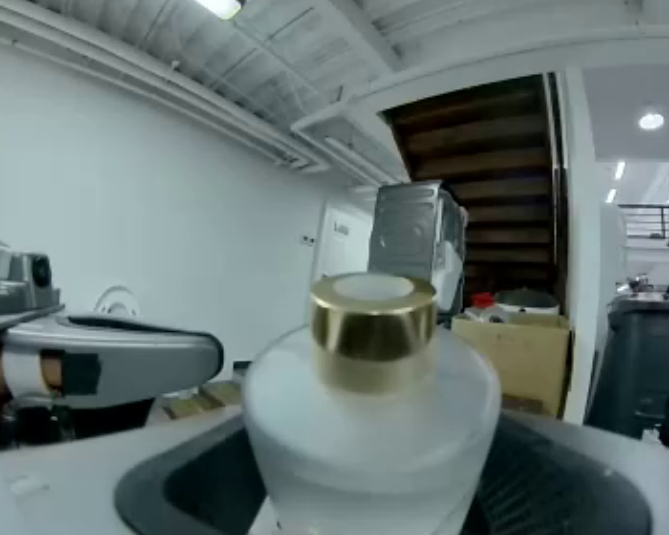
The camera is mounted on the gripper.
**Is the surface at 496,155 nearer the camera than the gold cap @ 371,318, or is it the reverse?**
gold cap @ 371,318

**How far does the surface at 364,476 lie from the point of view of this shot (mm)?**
49

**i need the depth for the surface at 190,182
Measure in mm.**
2368

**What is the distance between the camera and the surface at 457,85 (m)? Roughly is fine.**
1.55

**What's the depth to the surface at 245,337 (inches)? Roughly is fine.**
113

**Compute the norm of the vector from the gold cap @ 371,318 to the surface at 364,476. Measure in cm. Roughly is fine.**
3

